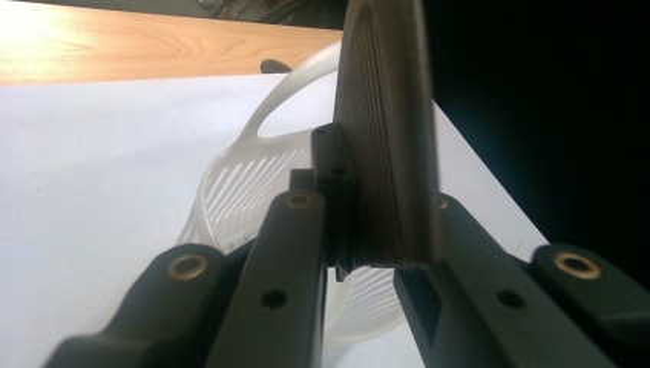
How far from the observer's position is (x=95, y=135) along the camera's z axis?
7.92 inches

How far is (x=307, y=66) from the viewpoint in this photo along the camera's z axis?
108mm

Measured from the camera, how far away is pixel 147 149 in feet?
0.70

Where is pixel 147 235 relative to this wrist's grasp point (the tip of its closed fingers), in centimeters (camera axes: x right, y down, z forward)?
(-10.5, 3.3, 7.9)

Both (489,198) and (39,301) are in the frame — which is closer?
(39,301)

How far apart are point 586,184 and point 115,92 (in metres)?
0.64

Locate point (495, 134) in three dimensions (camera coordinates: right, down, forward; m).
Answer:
(0.294, -0.086, 0.571)

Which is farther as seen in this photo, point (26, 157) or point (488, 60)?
point (488, 60)

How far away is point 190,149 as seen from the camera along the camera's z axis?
0.763ft

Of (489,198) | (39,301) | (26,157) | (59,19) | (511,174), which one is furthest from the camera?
(511,174)

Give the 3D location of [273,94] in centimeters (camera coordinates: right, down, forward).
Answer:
(-1.8, -3.2, 11.7)

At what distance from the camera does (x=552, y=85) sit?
0.50m

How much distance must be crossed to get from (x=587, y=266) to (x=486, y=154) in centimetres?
53.6

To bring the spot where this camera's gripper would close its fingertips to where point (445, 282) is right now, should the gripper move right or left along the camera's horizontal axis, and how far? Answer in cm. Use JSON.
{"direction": "right", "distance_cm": 1.8}

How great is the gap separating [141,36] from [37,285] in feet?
0.75

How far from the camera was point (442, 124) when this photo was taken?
0.48 meters

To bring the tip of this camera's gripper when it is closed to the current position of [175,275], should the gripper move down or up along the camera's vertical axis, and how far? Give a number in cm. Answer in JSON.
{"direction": "down", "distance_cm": 2.1}

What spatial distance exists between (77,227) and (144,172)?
0.05m

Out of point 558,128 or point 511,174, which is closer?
point 558,128

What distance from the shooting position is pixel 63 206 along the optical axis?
0.564 ft

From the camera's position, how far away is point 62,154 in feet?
0.61

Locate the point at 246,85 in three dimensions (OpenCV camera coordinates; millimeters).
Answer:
(-72, -90, 301)

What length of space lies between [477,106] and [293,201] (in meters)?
0.58

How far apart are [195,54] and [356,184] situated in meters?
0.29

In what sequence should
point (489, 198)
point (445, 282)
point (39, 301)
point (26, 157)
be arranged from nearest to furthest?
point (445, 282)
point (39, 301)
point (26, 157)
point (489, 198)

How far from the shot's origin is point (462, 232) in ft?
0.24

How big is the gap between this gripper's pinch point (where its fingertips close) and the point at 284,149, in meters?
0.06
